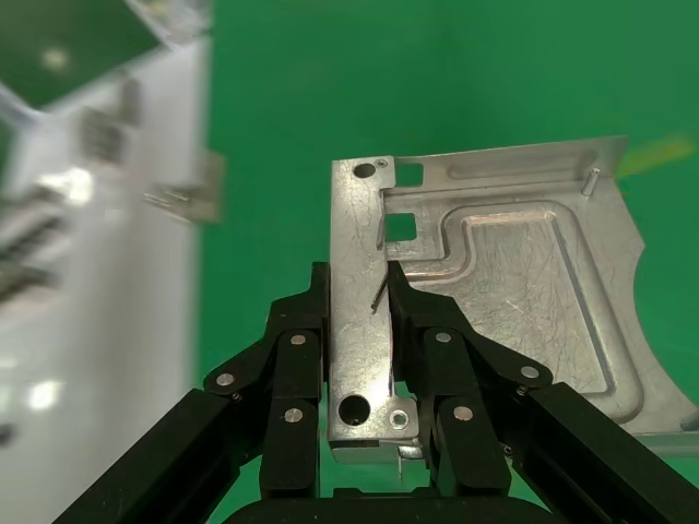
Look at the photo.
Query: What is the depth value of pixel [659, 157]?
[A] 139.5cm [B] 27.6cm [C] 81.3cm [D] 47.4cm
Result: B
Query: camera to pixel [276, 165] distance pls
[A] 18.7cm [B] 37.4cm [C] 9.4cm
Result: B
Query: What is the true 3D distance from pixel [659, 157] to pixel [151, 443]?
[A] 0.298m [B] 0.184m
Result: A
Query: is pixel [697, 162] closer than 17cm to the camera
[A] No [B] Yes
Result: A
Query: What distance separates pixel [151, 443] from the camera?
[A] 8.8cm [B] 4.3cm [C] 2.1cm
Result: A
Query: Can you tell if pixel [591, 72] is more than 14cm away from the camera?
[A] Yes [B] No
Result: A
